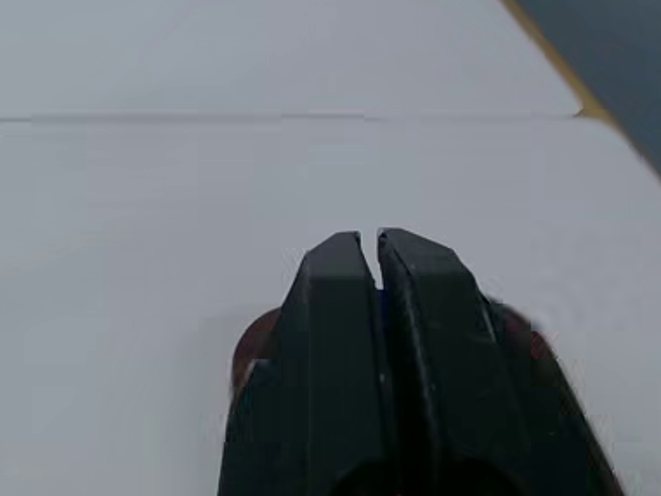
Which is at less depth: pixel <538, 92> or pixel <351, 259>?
Pixel <351, 259> is closer.

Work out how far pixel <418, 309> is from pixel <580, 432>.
18 millimetres or so.

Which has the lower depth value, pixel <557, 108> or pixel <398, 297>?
It looks like pixel <398, 297> is nearer.

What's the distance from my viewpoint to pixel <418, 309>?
It's roughly 68 millimetres from the lens.

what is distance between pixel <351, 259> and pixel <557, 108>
The distance is about 252 millimetres.

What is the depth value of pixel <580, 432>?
64 millimetres, roughly.

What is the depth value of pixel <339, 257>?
The camera is 84 millimetres from pixel <339, 257>.

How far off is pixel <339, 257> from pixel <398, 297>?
My estimate is 13 millimetres.

